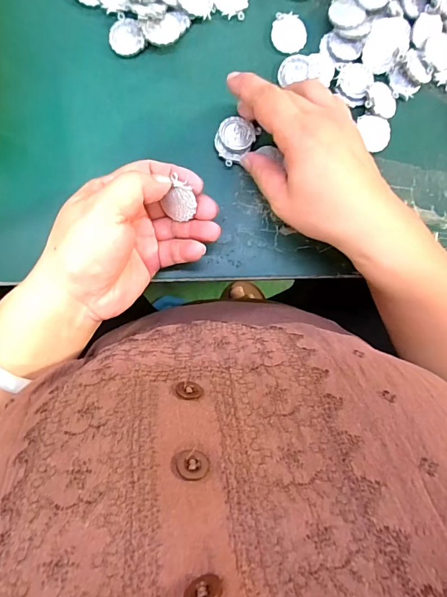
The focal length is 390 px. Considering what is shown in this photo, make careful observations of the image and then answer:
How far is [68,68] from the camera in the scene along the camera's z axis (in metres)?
0.29

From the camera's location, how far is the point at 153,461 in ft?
0.50

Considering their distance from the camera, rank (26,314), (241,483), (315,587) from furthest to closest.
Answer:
(26,314)
(241,483)
(315,587)

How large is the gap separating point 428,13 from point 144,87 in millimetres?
228

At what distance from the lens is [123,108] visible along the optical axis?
29.3 centimetres

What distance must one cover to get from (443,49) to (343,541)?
35.2 centimetres

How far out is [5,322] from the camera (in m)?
0.22

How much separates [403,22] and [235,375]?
30.5 cm

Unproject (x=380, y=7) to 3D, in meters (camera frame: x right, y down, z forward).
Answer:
(0.120, -0.222, 0.295)

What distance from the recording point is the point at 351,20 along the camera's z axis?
291 millimetres

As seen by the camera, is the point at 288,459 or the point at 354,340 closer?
the point at 288,459

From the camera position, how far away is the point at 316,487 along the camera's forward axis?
153 millimetres

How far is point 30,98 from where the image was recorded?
28.9cm

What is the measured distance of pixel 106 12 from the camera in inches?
11.43

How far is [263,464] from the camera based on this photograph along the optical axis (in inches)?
6.23

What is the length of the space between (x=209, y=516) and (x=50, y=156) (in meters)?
0.27

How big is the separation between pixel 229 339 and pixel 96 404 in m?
0.08

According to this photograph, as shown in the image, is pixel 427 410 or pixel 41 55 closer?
pixel 427 410

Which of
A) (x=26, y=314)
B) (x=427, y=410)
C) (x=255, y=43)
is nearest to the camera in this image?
(x=427, y=410)

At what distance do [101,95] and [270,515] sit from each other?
29.7cm

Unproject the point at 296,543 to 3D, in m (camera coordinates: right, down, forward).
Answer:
(0.027, 0.089, 0.140)

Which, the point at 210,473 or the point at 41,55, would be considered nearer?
the point at 210,473

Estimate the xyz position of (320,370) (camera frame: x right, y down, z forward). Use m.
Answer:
(0.049, 0.036, 0.197)
